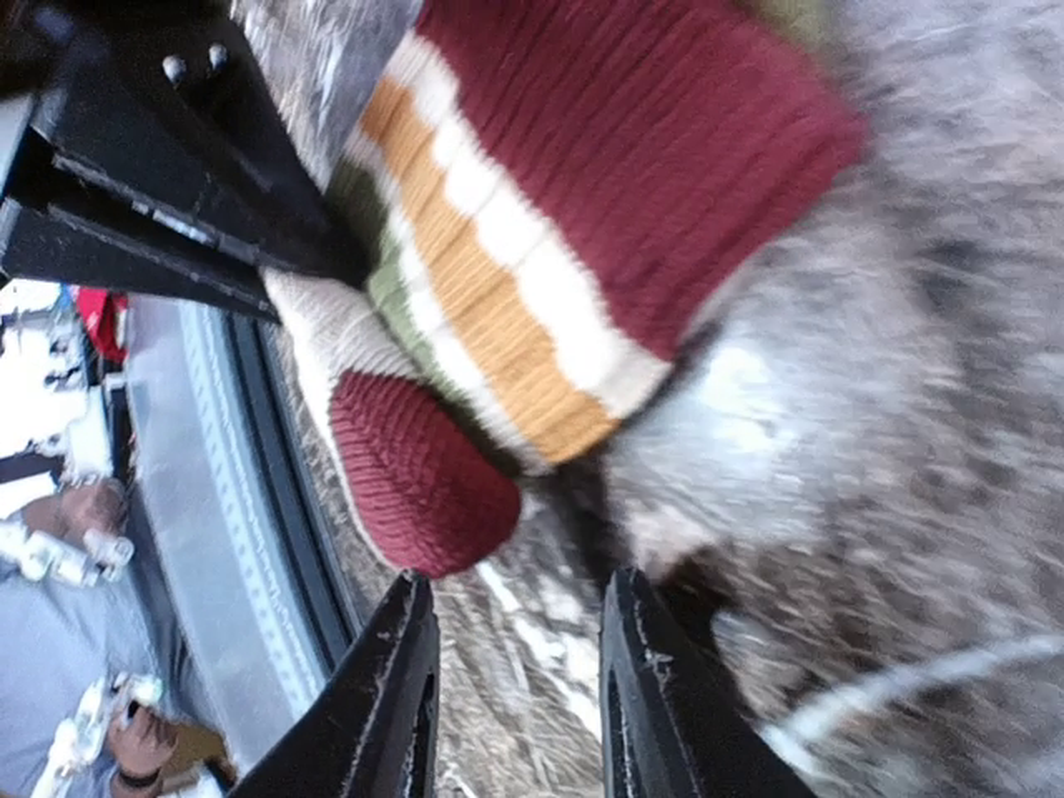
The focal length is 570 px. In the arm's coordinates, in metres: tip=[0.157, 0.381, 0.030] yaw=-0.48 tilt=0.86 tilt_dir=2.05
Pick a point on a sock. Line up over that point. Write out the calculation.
Sock: pixel (567, 167)
Spot straight below the gripper: (607, 559)
Offset right in the picture ≈ -0.001 m
Offset up in the picture ≈ 0.064 m
Picture right, in the arm's axes = (cos(yaw), sin(yaw)) = (cos(-0.48), sin(-0.48)) = (0.887, -0.462)
Picture up, in the arm's axes = (-sin(yaw), cos(yaw)) = (0.462, 0.887)
Move = offset right × picture right + offset up × picture up = -0.001 × (0.887, -0.462) + 0.064 × (0.462, 0.887) = (0.029, 0.057) m
Target = tip + move = (0.157, 0.381) + (0.029, 0.057) = (0.186, 0.438) m
Distance to move = √(0.029² + 0.057²) = 0.064 m
Already lined up (within 0.02 m)? 0.064 ≥ 0.02, so no
